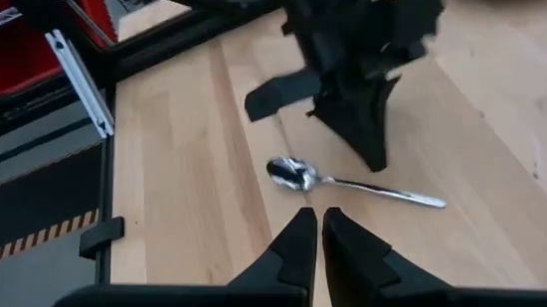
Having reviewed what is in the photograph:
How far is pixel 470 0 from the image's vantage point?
0.391m

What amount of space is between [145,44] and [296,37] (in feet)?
1.225

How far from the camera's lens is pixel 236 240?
324 mm

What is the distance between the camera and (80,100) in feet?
1.756

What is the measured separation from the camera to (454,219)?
0.267m

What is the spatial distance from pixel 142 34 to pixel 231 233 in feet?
1.275

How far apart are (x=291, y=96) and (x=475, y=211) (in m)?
0.190

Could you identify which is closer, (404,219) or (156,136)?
(404,219)

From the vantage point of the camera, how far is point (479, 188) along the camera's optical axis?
0.273 meters

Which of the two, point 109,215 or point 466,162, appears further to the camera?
point 109,215

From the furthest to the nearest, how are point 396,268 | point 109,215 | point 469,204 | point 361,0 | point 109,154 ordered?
point 109,154
point 109,215
point 469,204
point 361,0
point 396,268

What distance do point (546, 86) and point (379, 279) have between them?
0.359 meters

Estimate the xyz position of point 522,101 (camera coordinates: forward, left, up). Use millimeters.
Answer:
(301, -244, 51)

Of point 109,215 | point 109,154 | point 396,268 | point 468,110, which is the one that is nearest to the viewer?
point 396,268

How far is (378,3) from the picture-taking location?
216 millimetres

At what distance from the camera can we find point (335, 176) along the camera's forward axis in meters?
0.325

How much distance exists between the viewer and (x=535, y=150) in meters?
0.273

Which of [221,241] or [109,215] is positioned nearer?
[221,241]

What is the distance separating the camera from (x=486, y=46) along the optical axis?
1.143ft

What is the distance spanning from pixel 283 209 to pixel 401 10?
20.5 cm

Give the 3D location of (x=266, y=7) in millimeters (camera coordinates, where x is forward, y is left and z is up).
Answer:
(499, 11, 225)

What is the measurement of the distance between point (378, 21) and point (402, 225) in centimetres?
17.1

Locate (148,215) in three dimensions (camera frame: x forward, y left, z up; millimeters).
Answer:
(378, 145, -72)
